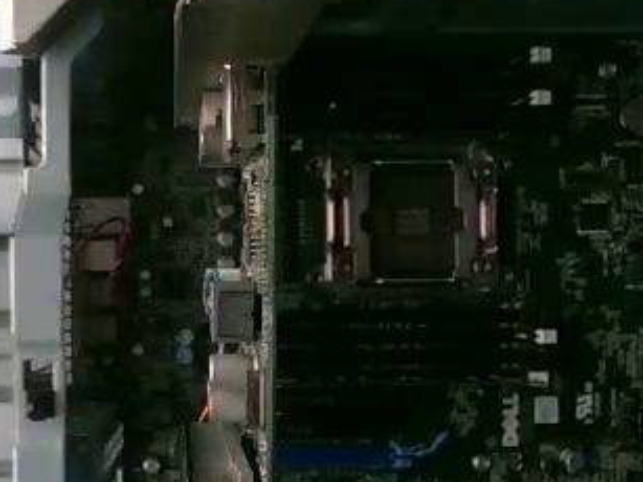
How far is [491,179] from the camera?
42.9cm

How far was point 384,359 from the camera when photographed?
16.36 inches

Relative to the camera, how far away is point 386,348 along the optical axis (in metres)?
0.416

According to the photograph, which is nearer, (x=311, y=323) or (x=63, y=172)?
(x=63, y=172)

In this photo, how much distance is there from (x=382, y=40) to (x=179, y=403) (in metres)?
0.206

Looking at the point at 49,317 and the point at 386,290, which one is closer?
the point at 49,317

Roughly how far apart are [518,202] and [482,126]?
0.136 feet

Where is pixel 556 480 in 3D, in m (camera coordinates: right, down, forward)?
(0.116, 0.121, 0.426)

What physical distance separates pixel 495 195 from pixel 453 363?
0.085 m

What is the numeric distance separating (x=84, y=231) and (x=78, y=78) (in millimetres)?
80

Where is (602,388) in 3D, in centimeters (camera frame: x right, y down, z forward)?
(13.9, 7.5, 43.3)

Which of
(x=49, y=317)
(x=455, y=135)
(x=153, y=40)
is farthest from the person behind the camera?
(x=455, y=135)

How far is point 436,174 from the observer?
16.80 inches

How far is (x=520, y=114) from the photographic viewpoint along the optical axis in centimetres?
43.5

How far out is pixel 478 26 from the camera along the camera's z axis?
16.85 inches

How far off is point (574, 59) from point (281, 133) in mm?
150

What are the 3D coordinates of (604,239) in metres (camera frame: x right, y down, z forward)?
(0.139, 0.001, 0.438)

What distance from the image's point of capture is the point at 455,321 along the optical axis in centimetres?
42.2

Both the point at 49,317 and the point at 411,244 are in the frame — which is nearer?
the point at 49,317

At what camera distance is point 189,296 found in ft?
1.335

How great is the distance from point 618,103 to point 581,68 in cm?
2.6

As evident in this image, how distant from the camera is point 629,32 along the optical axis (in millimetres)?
444

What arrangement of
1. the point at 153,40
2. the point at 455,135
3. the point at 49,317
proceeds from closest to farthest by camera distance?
the point at 49,317
the point at 153,40
the point at 455,135
